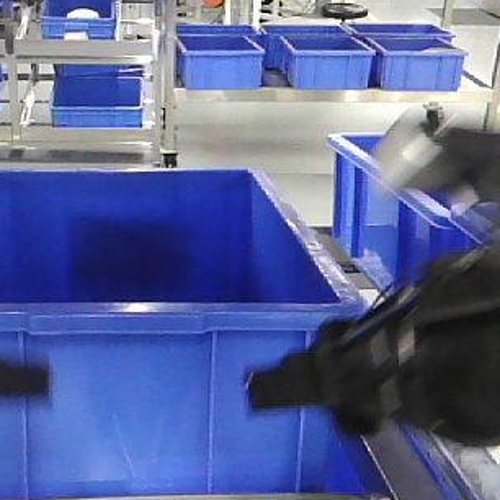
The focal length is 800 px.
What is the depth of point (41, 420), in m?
0.591
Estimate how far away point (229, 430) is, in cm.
59.9
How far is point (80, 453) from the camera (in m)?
0.601
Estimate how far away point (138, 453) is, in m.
0.603
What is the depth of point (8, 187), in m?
0.994
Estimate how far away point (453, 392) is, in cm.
29.0
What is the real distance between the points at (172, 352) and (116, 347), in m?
0.040
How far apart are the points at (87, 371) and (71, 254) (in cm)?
44.9
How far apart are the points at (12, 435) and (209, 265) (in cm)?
48.0
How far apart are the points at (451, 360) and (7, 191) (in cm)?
77.4
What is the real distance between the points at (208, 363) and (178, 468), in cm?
8.9
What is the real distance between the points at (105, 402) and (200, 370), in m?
0.074
